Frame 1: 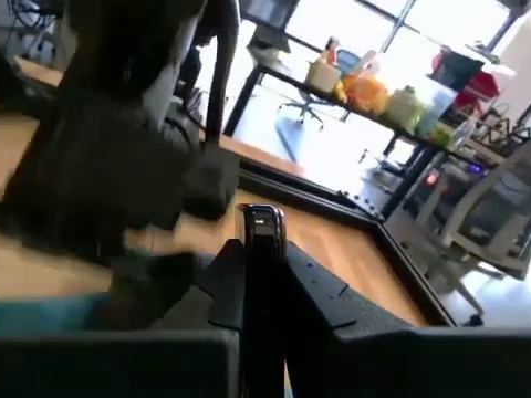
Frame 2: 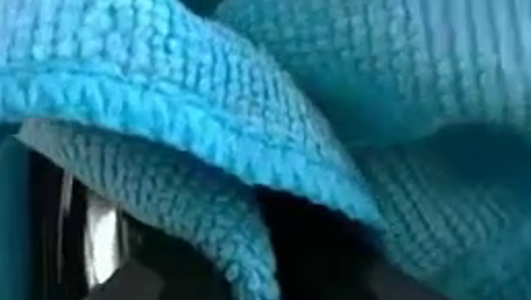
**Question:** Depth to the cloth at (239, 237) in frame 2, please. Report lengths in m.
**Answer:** 0.08 m

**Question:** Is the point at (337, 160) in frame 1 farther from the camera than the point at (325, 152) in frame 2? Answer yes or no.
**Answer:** Yes

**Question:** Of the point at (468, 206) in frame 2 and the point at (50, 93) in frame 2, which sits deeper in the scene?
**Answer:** The point at (468, 206) in frame 2

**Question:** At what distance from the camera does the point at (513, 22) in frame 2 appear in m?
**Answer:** 0.09 m

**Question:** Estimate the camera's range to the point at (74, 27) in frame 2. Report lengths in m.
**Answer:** 0.08 m

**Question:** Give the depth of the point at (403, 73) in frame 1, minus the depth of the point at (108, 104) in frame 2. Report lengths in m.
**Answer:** 2.07 m

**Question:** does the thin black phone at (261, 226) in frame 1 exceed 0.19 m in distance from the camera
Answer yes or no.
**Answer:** No

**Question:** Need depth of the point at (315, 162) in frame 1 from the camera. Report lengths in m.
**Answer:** 3.31 m

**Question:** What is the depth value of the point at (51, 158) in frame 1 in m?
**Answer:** 0.13 m

